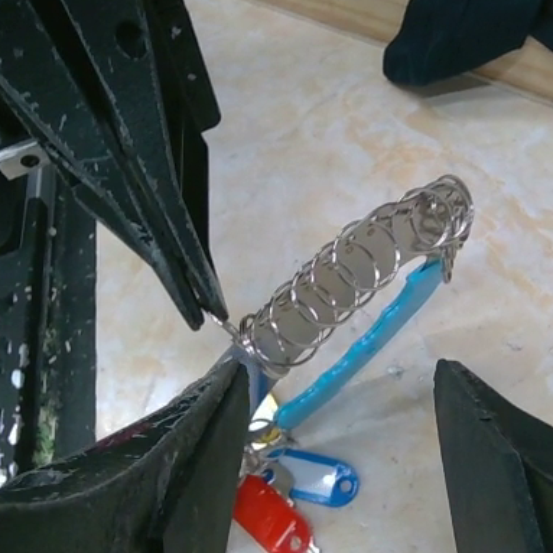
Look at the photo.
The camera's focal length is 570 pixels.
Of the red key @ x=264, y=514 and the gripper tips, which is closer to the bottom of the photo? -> the red key @ x=264, y=514
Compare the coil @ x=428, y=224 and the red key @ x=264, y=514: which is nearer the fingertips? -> the coil
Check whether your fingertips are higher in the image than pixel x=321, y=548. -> yes
